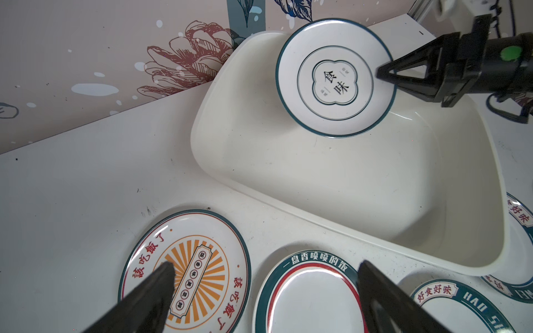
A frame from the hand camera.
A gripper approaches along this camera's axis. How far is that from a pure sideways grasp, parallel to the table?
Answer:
~66 degrees
